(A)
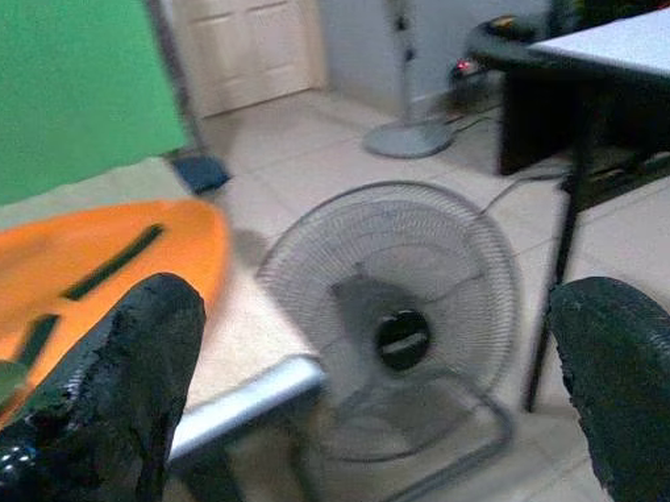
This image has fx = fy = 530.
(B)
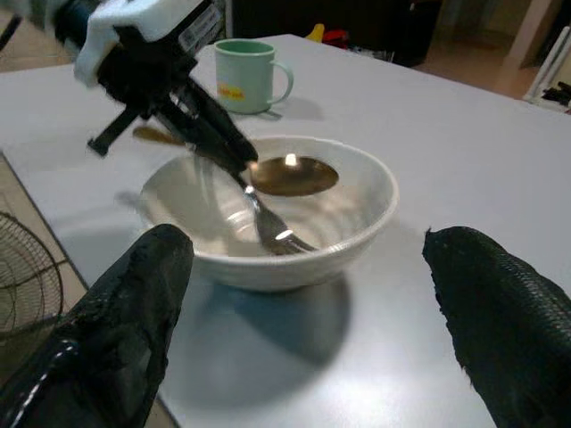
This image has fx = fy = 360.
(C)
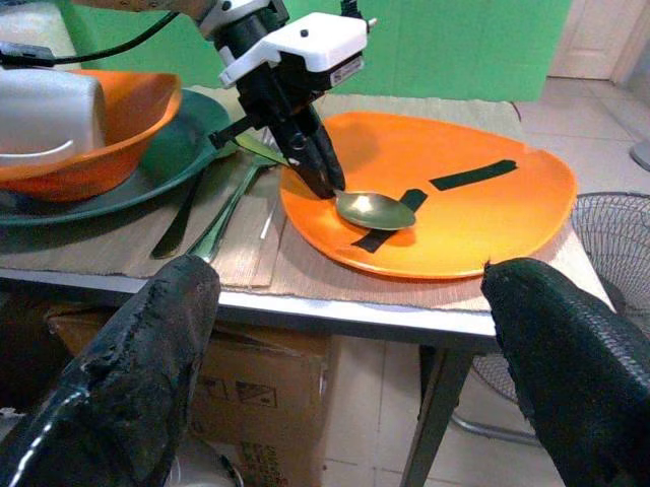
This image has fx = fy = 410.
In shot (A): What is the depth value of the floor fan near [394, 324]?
75.1 centimetres
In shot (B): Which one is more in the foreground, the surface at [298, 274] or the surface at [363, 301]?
the surface at [298, 274]
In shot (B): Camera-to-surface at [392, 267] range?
27.4 centimetres
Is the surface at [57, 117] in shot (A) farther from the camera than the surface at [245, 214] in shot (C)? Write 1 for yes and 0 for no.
1
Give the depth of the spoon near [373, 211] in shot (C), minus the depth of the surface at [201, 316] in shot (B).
6.3 centimetres
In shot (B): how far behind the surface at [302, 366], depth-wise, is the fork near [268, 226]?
5.6 centimetres
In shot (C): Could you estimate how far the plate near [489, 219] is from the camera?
29.4 centimetres
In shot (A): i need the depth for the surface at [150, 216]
36.9 centimetres
